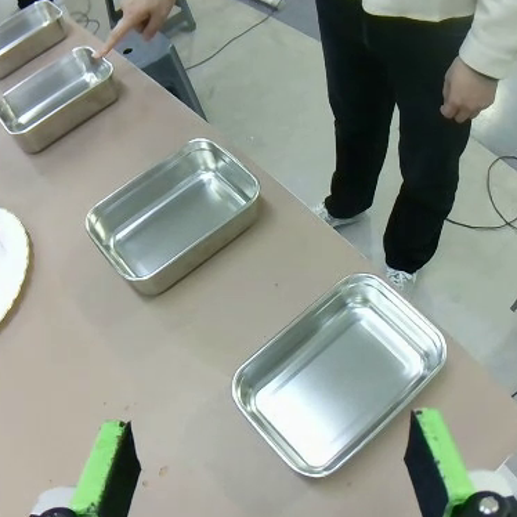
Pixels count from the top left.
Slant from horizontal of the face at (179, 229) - 2°
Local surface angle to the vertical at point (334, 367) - 79°
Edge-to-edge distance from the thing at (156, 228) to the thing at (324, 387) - 13cm
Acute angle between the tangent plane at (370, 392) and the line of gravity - 67°
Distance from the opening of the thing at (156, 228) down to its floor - 5cm
